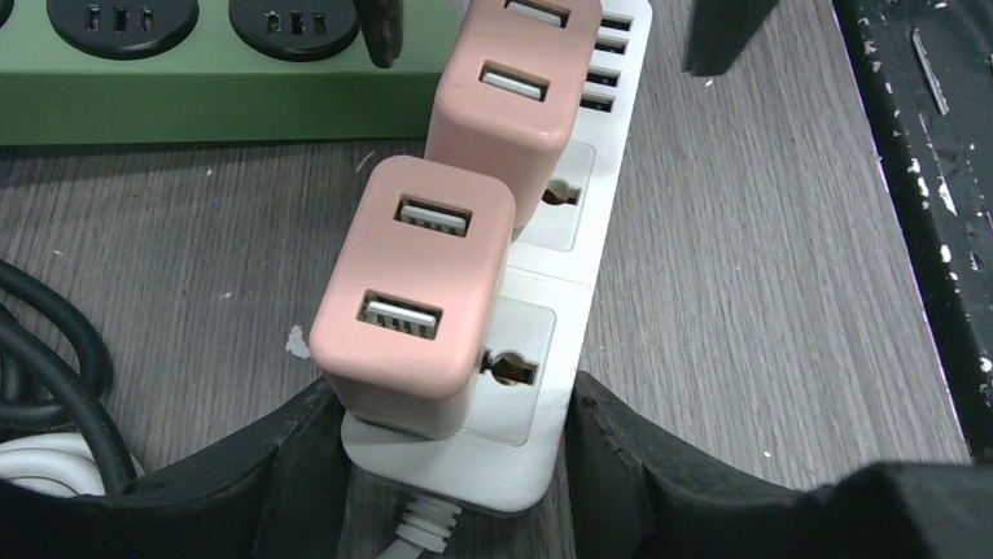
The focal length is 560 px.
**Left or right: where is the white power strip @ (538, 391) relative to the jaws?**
right

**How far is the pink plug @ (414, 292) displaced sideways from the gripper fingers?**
5 mm left

